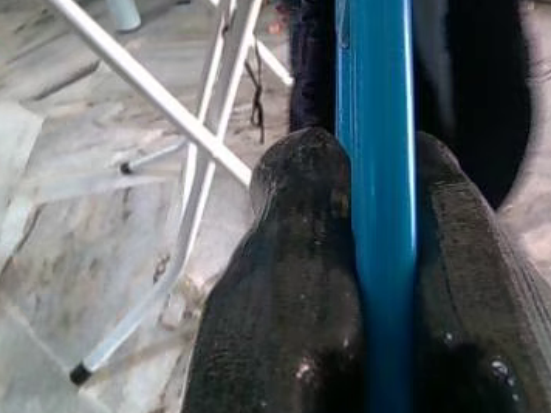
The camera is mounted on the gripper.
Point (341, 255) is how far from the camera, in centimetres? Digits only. 6.4
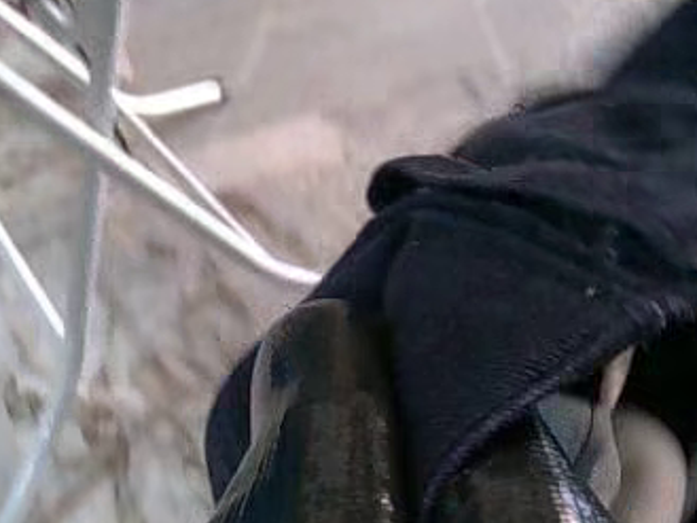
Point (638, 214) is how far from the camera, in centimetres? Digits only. 8.5
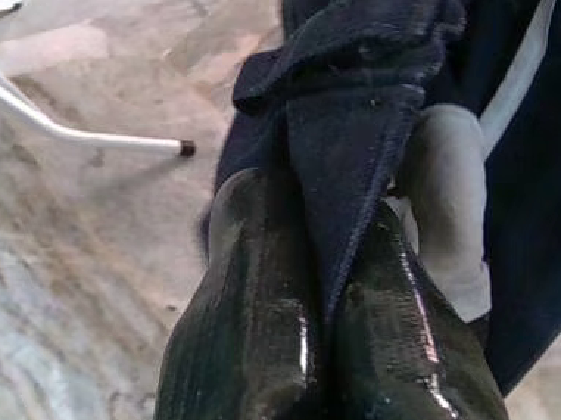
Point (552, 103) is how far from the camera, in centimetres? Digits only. 11.8
